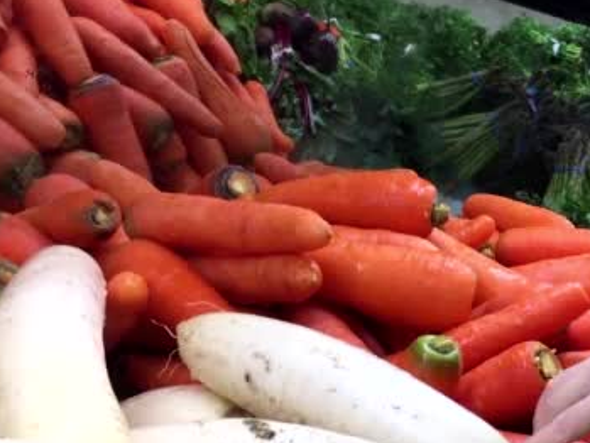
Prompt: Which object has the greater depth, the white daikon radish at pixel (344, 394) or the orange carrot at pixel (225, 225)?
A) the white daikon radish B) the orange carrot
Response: B) the orange carrot

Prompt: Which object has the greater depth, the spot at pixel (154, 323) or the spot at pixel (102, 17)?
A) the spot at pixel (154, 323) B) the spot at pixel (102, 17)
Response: B) the spot at pixel (102, 17)

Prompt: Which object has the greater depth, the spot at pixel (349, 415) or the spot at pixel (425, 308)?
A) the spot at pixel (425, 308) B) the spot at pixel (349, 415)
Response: A) the spot at pixel (425, 308)

